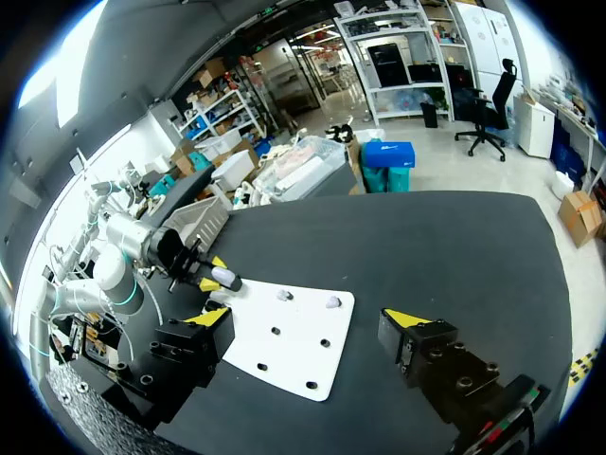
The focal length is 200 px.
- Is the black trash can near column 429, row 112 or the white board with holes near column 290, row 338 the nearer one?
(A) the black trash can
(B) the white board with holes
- B
